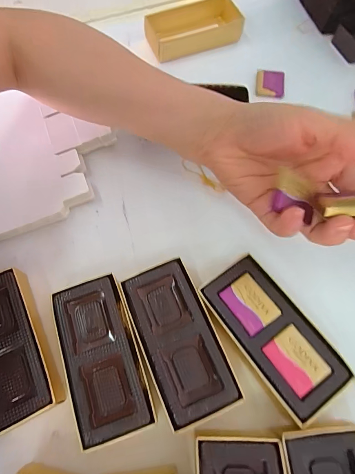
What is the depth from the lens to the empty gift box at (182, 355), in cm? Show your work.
Edges: (148, 269), (209, 416)
Real size parallel to the image plane ≈ 12.9 cm
Size in the image = √((209 − 148)² + (416 − 269)²) = 159 px
Focal length ≈ 310 px
Distance from the camera = focal length × real size ÷ size in the image = 310 × 12.9 ÷ 159 = 25.2 cm
